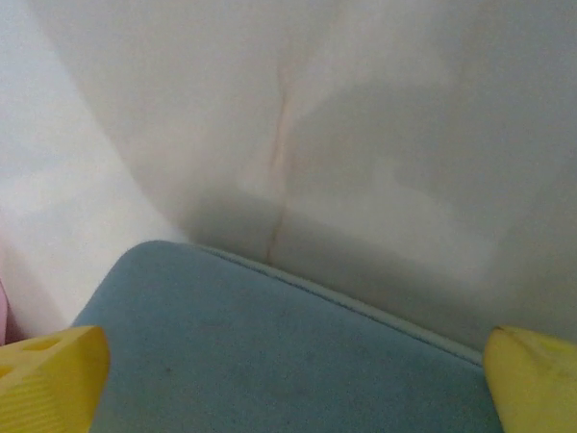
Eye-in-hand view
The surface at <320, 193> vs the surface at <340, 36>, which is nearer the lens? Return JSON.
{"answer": "surface at <340, 36>"}
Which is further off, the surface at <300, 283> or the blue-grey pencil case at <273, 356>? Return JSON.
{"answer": "surface at <300, 283>"}
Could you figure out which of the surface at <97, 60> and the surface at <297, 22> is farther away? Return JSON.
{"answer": "surface at <97, 60>"}
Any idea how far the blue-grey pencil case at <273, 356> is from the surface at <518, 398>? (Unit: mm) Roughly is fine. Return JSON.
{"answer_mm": 55}
